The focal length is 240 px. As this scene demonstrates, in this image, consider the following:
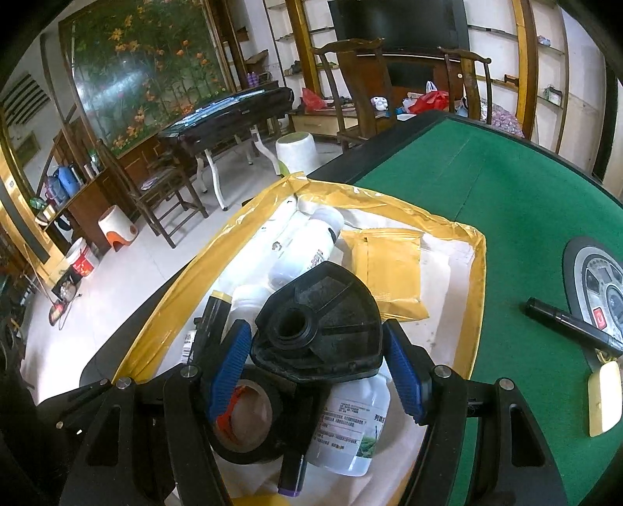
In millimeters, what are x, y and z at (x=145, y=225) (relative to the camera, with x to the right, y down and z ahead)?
(-1600, -366, 1861)

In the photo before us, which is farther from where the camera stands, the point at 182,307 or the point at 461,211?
the point at 461,211

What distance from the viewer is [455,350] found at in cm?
12.2

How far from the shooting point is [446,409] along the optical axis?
53mm

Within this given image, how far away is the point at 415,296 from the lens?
0.443 ft

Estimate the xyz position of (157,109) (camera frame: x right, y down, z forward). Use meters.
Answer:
(-1.618, -1.604, 1.723)

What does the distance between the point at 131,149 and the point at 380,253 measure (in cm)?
262.1

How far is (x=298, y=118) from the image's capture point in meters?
2.178

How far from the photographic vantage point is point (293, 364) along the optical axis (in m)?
0.106

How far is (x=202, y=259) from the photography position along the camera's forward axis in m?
0.162

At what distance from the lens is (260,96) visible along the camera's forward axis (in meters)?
1.247

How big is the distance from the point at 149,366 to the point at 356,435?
0.144 m

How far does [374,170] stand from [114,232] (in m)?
2.247

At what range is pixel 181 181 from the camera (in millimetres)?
1499

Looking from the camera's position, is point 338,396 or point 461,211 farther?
point 461,211

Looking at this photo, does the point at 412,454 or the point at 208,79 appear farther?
the point at 208,79

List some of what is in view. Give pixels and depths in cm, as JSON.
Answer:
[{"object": "tape roll", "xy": [245, 420], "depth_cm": 11.4}, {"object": "green table", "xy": [487, 187], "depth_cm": 23.9}, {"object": "white bottle", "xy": [308, 249], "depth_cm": 16.5}, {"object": "labelled bottle", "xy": [351, 420], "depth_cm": 9.2}]

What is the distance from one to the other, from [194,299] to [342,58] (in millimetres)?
1045
